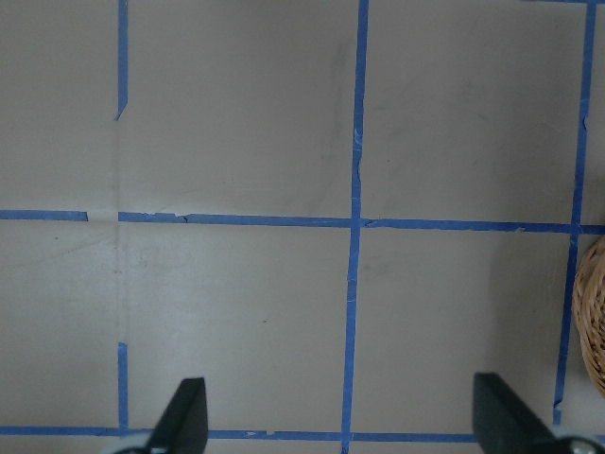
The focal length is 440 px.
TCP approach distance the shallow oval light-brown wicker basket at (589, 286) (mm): 257
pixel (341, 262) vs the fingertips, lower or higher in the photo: higher
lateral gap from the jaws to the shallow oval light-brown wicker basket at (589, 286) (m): right: 0.259
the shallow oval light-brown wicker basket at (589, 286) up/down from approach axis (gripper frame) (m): down: 0.027
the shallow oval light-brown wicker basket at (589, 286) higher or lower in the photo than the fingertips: higher
